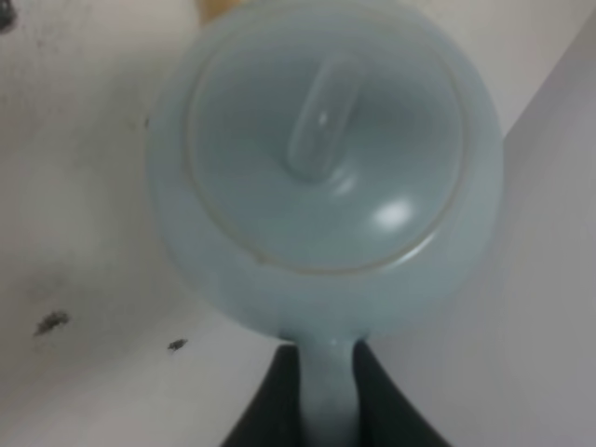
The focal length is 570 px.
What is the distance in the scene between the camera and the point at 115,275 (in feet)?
0.707

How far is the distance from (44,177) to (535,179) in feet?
1.230

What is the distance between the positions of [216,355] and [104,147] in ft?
0.487

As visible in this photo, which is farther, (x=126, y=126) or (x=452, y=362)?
(x=452, y=362)

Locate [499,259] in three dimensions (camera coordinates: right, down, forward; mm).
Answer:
(154, 27, 442)

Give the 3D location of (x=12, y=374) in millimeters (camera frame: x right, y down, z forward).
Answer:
(-105, 55, 209)

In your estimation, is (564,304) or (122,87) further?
(564,304)

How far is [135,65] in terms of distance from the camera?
0.578 ft

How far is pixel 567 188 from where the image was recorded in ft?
1.418

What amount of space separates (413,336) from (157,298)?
271 millimetres

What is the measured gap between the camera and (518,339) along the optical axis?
42.4cm

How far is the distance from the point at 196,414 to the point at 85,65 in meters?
0.214

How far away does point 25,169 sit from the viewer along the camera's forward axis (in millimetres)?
168

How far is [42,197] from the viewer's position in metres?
0.177

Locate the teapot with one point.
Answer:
(325, 157)

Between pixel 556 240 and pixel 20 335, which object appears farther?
pixel 556 240

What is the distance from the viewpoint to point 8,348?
0.658 ft

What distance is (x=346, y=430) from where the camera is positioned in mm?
97
